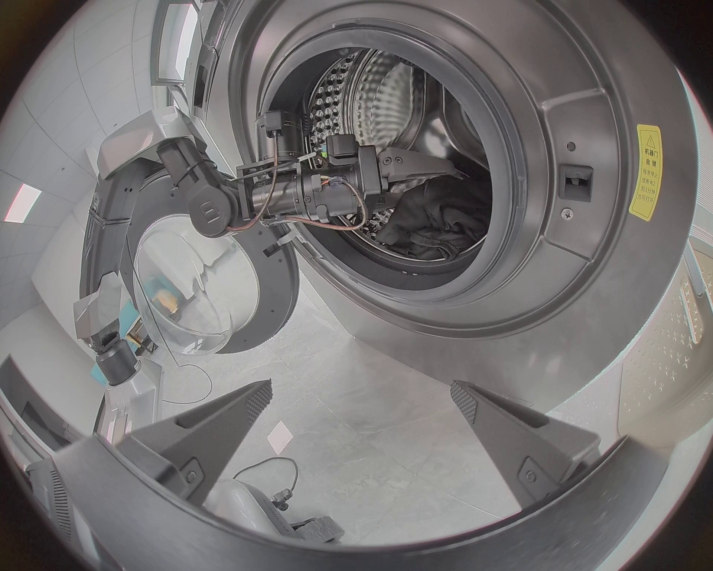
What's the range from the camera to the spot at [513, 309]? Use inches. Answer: 6.2 inches.
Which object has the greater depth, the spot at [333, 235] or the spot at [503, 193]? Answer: The spot at [333, 235].
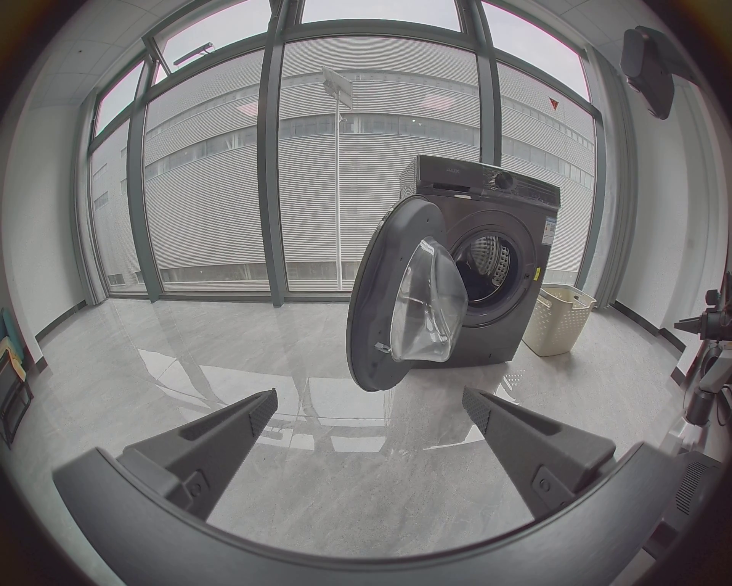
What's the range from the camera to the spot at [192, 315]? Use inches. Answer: 47.6 inches.
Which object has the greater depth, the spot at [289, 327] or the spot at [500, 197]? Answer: The spot at [289, 327].
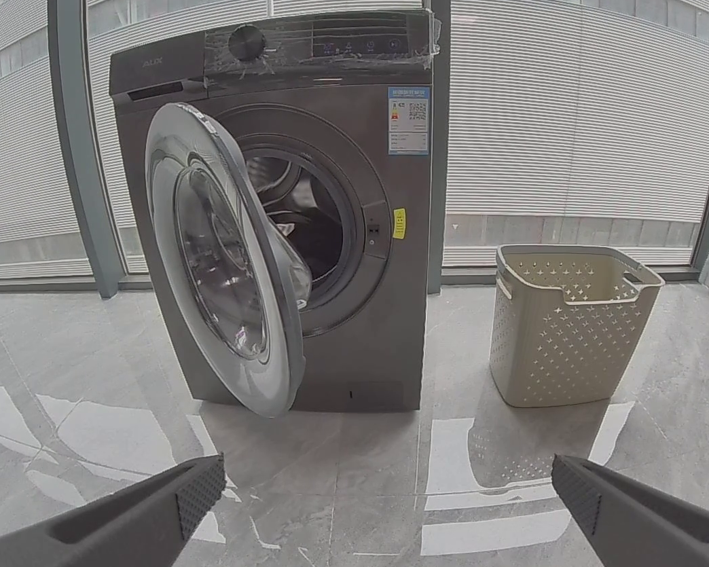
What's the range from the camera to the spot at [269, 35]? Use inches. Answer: 19.1 inches.
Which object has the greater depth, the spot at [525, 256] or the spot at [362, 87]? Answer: The spot at [525, 256].
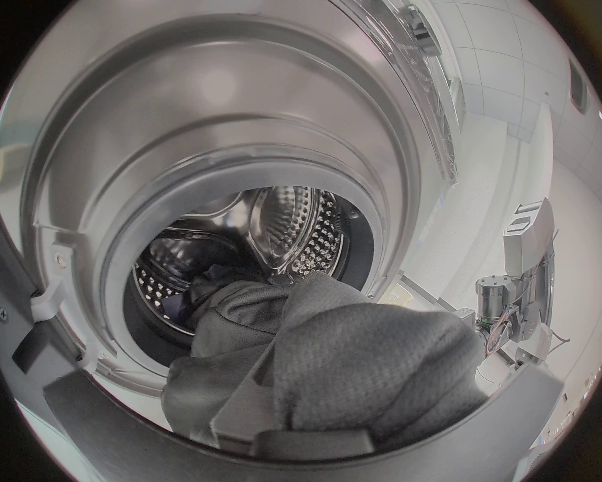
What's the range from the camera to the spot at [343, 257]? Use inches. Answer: 10.7 inches.
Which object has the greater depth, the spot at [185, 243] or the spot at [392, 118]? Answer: The spot at [185, 243].
